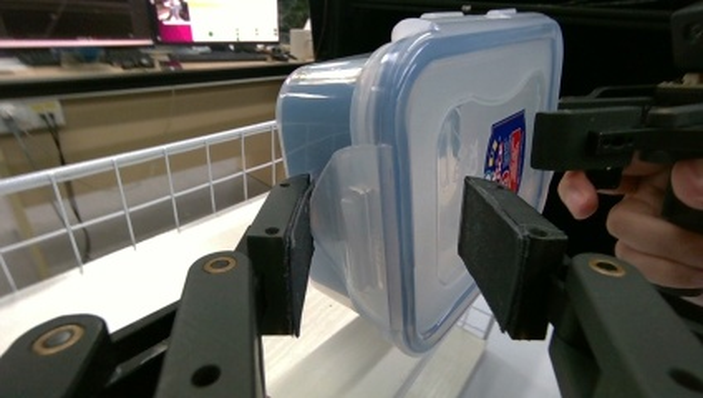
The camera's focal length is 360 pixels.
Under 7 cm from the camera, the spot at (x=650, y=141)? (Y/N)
N.
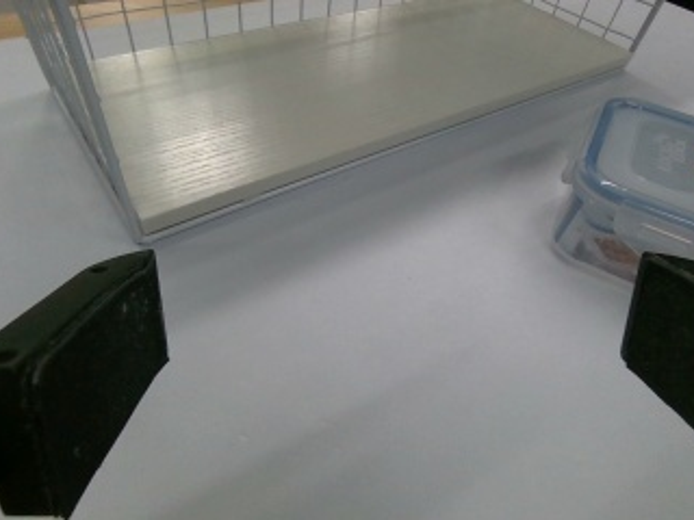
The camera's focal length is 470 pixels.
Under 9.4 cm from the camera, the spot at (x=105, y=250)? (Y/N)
N.
